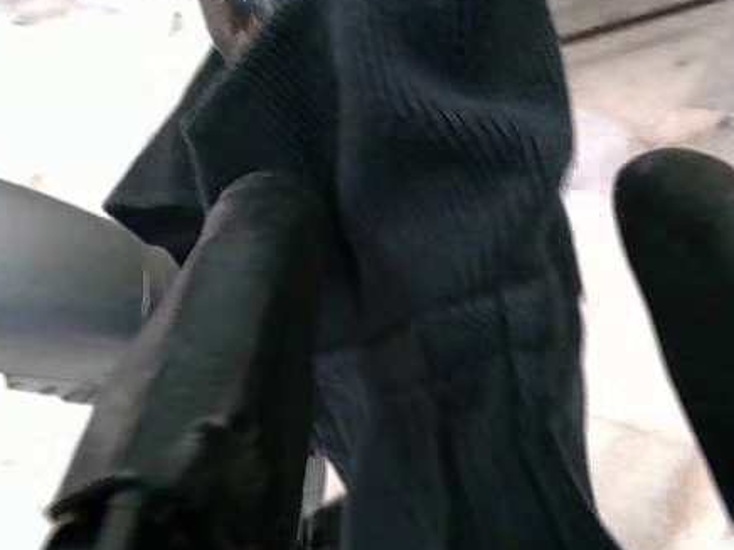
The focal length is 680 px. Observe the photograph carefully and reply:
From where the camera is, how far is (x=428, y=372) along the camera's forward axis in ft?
0.314

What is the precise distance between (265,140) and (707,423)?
0.069 metres

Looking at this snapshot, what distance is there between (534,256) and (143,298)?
11.34 inches

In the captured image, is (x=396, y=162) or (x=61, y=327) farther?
(x=61, y=327)

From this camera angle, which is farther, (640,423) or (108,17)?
(108,17)

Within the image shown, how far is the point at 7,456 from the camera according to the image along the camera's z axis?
3.086ft

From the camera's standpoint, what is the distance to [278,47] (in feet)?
0.290

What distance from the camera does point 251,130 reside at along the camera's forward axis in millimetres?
99

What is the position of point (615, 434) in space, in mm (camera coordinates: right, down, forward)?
(312, 200, 833)

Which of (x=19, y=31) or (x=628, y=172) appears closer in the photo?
(x=628, y=172)

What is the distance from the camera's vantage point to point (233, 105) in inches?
3.81

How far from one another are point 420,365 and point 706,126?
3.643ft

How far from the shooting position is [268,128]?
0.320ft

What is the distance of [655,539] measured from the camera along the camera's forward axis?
2.520 ft

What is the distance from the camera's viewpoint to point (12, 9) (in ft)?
4.620

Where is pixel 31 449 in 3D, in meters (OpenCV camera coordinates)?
(-0.447, 0.232, 0.941)

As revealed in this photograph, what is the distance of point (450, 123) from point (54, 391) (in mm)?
351

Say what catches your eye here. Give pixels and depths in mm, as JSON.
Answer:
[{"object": "fabric", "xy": [413, 179], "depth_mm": 87}]
